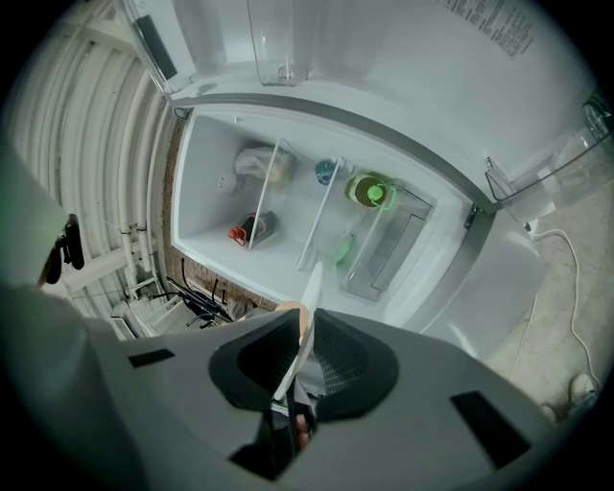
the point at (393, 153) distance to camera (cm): 22.5
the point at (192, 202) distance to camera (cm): 40.9
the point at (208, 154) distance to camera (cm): 38.3
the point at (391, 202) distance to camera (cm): 34.4
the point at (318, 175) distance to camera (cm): 49.7
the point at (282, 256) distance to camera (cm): 57.5
